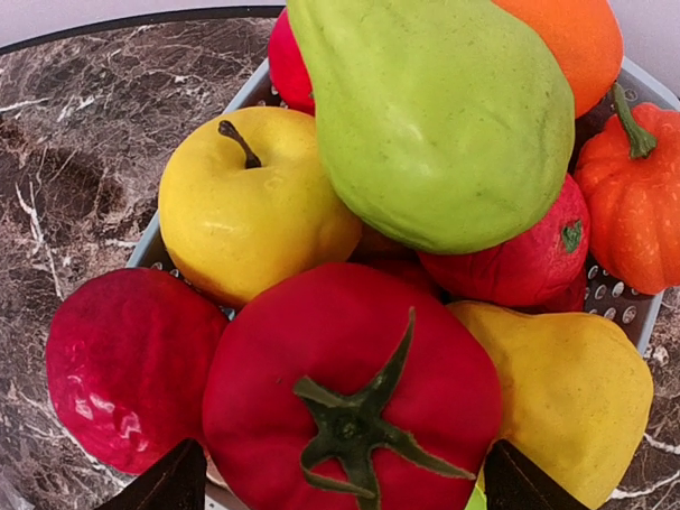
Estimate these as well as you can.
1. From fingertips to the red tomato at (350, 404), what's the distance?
About 1.2 inches straight-line.
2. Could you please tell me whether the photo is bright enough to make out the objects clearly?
Yes, the photo is well lit and the objects are easy to make out.
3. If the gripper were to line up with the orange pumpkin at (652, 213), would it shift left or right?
Right, as far as I can tell.
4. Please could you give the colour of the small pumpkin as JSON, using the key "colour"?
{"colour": "orange"}
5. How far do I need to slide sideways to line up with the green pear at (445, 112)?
About 0.7 inches right, I think.
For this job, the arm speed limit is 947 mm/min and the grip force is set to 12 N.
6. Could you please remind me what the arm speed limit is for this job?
947 mm/min
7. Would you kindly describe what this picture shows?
A grey perforated basket piled with colourful fruit and vegetables, which look artificial, sits on a dark marbled surface, with dark gripper tips at the bottom edge.
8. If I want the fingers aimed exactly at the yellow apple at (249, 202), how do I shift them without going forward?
You'd go 1.1 inches left and 2.3 inches up.
